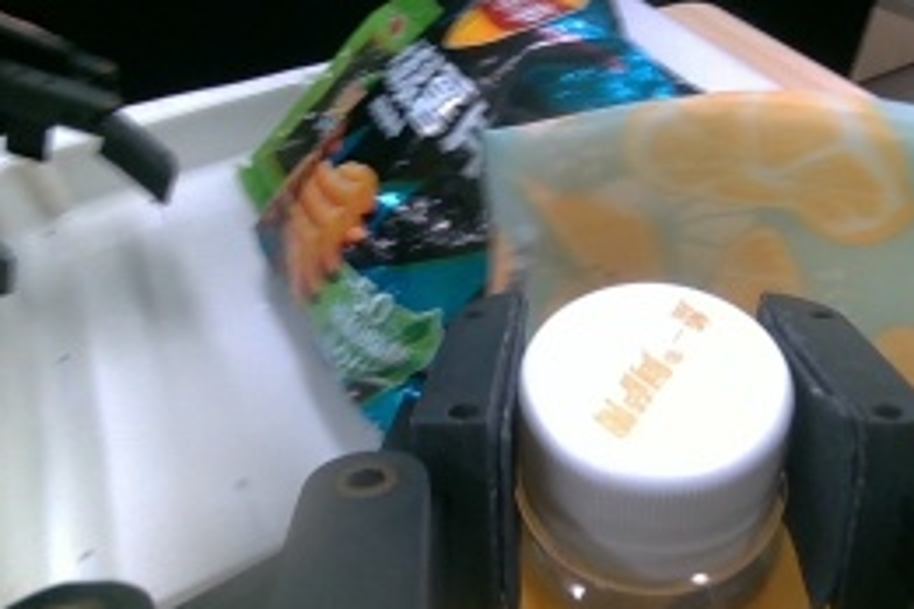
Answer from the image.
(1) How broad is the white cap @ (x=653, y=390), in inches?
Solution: 1.1 inches
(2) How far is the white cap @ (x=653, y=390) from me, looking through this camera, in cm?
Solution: 8.5 centimeters
